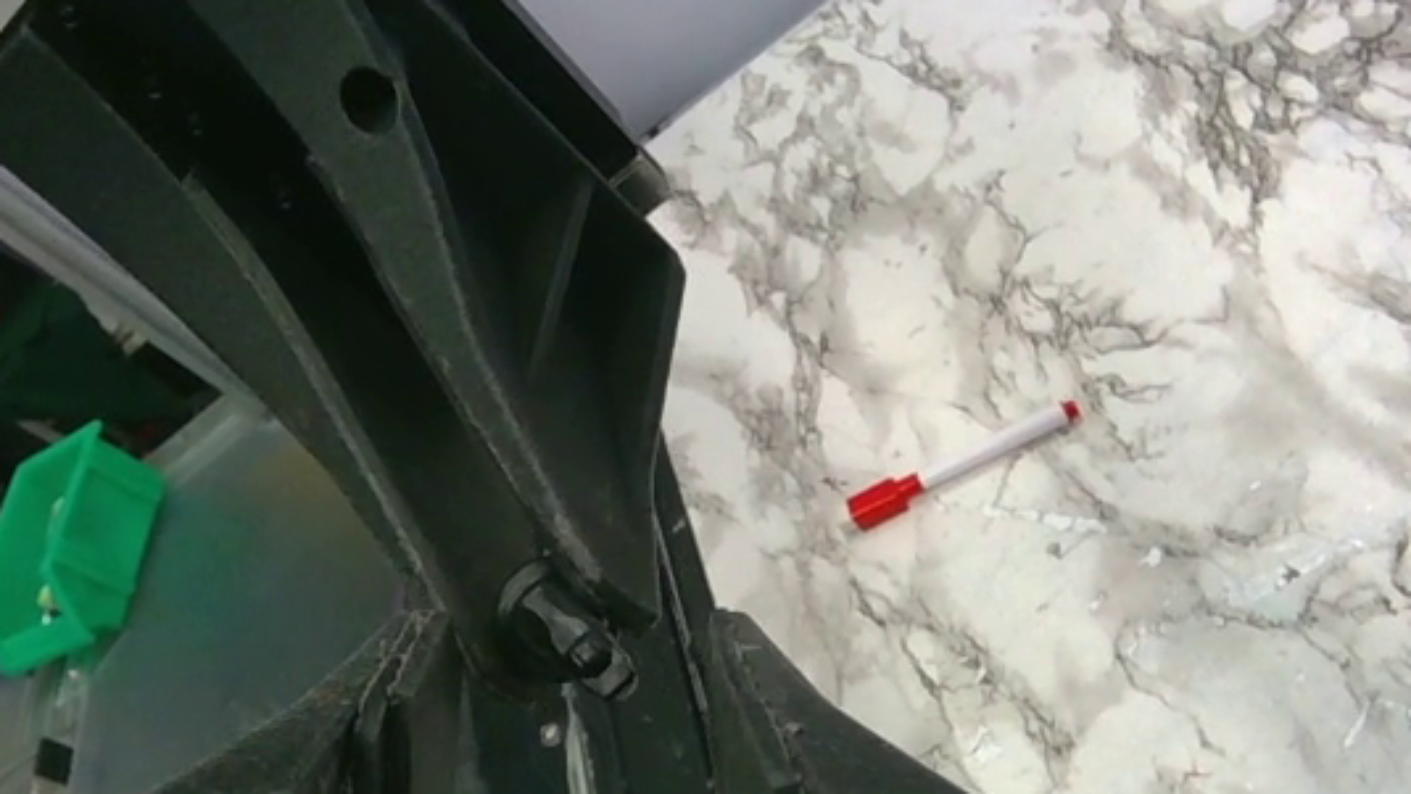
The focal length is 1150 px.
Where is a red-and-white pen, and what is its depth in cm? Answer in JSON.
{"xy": [890, 494], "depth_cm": 50.2}
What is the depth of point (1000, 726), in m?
0.429
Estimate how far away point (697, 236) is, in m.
0.712
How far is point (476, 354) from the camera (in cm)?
15.5
